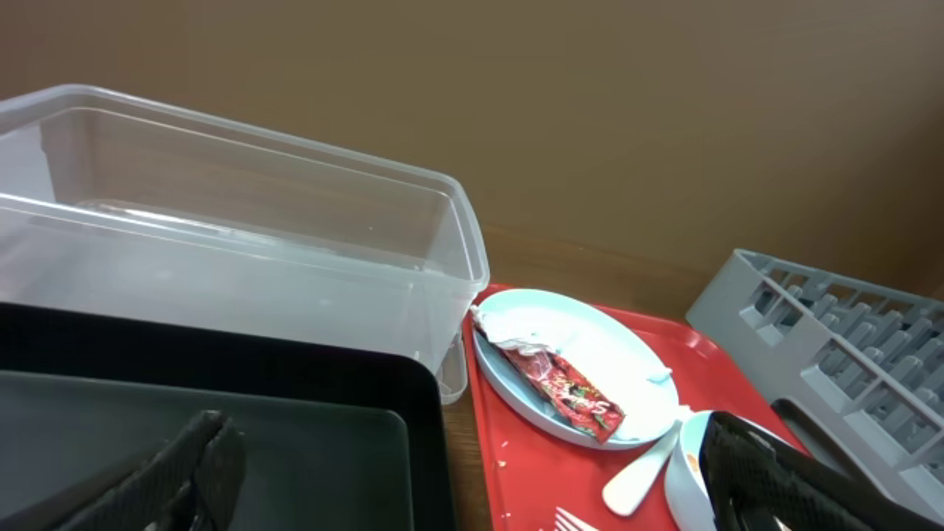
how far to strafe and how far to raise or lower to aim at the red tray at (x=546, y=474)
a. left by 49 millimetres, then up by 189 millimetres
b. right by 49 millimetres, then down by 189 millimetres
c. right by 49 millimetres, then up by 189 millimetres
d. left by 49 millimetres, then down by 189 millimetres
b. right by 49 millimetres, then down by 189 millimetres
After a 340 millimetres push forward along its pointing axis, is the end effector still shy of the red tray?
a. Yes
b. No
b. No
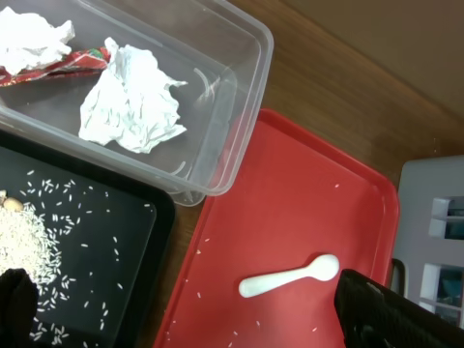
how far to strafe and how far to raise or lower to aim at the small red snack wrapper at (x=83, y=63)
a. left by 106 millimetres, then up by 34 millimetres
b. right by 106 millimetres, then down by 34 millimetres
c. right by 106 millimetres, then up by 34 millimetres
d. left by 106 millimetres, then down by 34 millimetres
a. left by 106 millimetres, then up by 34 millimetres
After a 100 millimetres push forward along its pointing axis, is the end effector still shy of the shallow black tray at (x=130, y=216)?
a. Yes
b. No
a. Yes
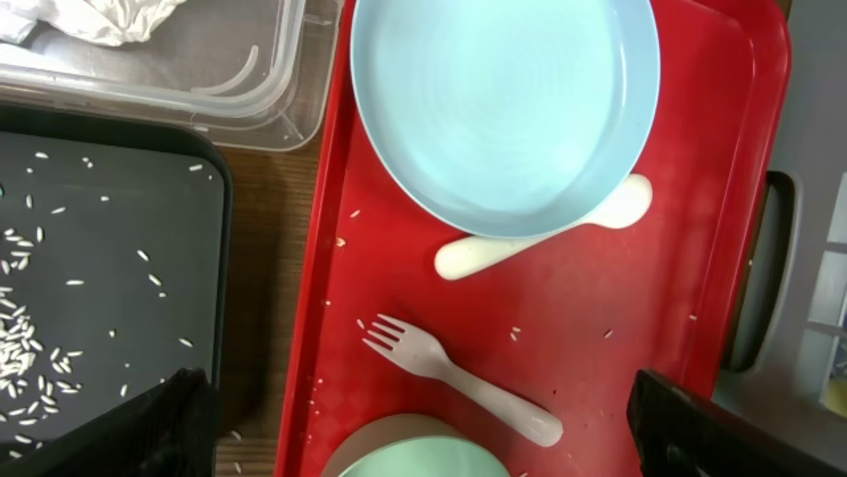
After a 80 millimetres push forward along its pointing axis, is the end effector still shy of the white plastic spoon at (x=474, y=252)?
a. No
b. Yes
b. Yes
